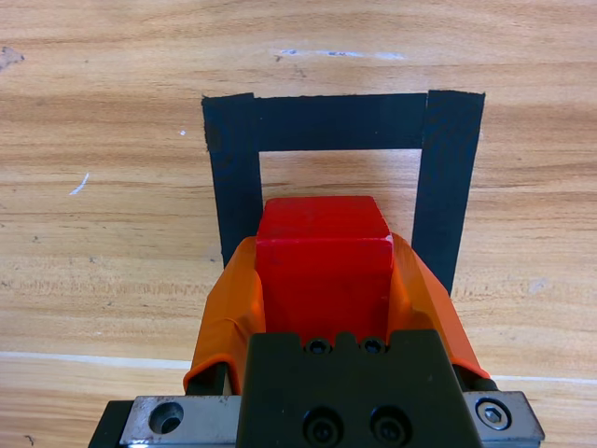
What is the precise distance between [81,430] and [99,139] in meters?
0.18

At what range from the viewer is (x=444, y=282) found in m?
0.16

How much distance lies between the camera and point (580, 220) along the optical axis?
14.3cm

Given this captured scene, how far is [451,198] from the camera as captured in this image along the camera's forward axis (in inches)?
5.68

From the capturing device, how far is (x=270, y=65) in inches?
5.15

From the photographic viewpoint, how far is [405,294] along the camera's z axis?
0.10m

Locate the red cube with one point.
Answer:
[322,257]

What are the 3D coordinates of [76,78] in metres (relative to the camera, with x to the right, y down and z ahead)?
(-0.084, -0.057, 0.139)

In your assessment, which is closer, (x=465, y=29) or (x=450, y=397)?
(x=450, y=397)

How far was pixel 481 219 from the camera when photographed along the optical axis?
0.15 metres

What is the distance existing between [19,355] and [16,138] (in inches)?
4.90

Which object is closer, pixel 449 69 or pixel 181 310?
pixel 449 69

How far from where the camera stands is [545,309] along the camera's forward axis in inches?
6.32

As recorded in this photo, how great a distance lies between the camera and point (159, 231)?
0.531 feet

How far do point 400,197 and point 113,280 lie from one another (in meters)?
0.14

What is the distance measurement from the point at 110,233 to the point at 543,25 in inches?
7.25

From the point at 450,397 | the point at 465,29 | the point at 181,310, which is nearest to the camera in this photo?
the point at 450,397

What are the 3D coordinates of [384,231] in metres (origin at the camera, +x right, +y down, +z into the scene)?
(0.026, 0.001, 0.108)
